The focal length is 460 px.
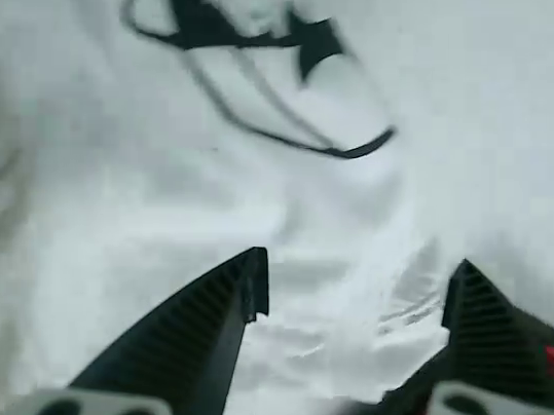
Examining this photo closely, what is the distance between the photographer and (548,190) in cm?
21.5

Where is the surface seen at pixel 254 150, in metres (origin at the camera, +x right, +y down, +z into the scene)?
(-0.010, -0.024, 0.195)

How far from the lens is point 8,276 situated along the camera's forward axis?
0.667 feet

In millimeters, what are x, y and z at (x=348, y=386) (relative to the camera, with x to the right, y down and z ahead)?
(37, 91, 237)

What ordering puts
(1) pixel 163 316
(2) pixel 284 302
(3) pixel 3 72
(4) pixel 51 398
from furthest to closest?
(2) pixel 284 302, (3) pixel 3 72, (1) pixel 163 316, (4) pixel 51 398

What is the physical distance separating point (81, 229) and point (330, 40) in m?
0.130

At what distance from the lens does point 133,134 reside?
0.190m

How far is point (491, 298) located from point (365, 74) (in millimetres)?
116

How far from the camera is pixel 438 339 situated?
231mm

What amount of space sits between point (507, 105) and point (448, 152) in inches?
1.28

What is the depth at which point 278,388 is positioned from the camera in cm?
23.4

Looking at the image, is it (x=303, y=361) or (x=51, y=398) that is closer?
(x=51, y=398)

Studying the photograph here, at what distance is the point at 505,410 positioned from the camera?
72mm

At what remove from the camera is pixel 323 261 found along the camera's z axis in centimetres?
21.5

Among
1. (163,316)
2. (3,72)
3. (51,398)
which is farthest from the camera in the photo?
(3,72)

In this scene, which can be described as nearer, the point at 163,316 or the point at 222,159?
the point at 163,316

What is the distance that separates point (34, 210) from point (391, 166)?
15.2 centimetres

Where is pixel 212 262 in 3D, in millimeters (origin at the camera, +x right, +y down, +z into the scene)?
(-29, 25, 210)

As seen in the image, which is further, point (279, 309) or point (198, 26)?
point (279, 309)

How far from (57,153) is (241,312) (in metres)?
0.118

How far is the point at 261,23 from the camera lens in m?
0.181

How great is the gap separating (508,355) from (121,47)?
0.542ft

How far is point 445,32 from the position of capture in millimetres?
189
